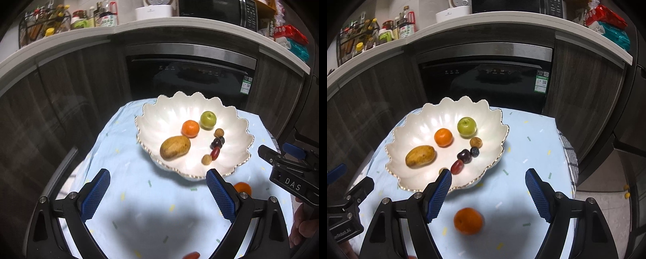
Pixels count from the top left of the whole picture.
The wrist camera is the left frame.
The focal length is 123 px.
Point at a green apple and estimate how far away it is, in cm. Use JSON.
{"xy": [208, 120], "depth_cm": 30.6}
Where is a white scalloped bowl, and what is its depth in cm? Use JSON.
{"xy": [151, 117], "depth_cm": 32.5}
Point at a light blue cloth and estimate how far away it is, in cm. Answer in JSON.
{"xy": [139, 195], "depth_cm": 21.6}
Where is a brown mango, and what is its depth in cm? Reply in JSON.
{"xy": [175, 147], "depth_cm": 24.9}
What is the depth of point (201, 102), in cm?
36.0
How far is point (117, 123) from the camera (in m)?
0.365
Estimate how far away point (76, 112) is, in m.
0.358
